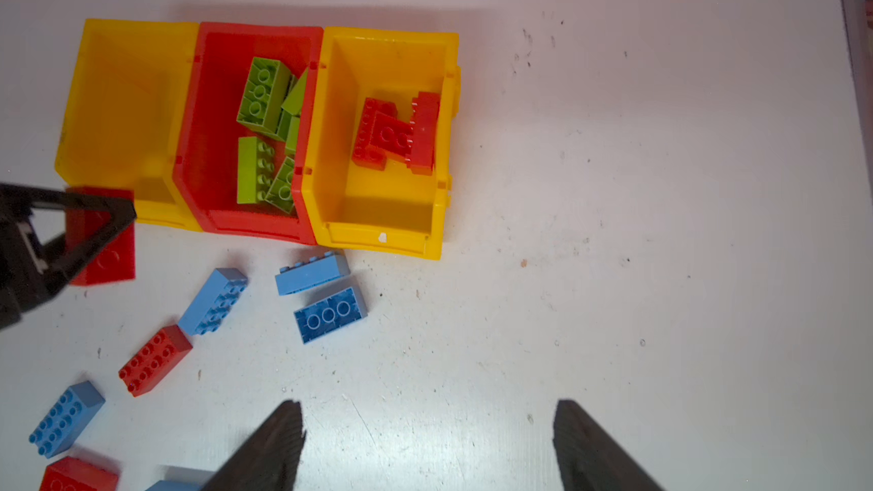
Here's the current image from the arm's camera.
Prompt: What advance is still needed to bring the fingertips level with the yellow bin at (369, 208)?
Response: 26.5cm

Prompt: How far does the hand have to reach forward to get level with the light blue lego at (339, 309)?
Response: 20.1cm

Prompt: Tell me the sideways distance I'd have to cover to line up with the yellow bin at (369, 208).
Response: 5.3cm left

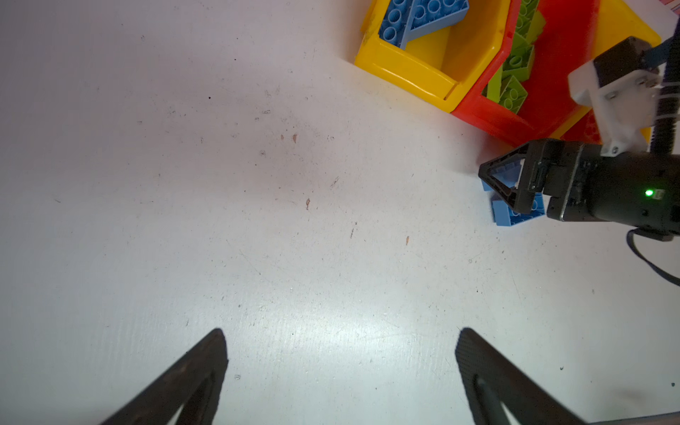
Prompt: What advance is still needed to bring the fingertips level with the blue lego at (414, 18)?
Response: 25.1cm

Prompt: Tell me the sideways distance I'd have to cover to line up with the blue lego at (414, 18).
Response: 8.2cm right

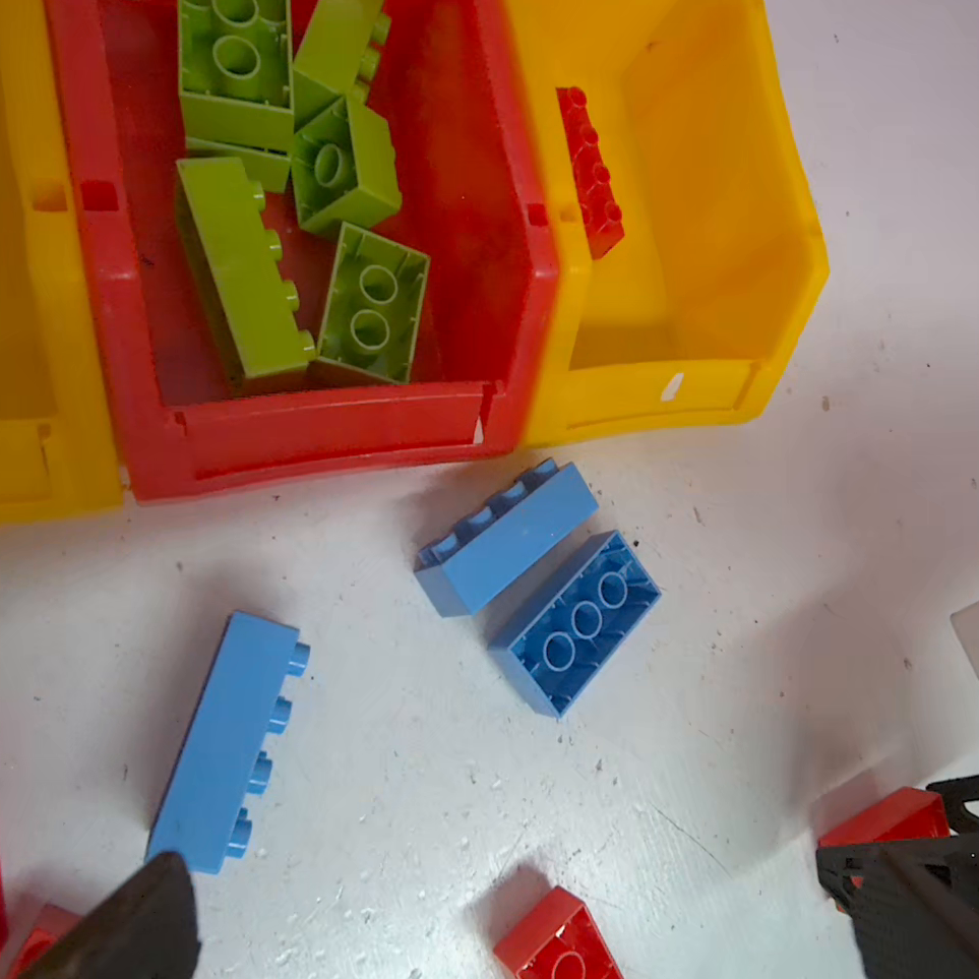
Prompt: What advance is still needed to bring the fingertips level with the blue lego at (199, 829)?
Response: 6.7cm

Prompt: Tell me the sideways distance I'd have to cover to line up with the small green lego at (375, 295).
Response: 5.1cm left

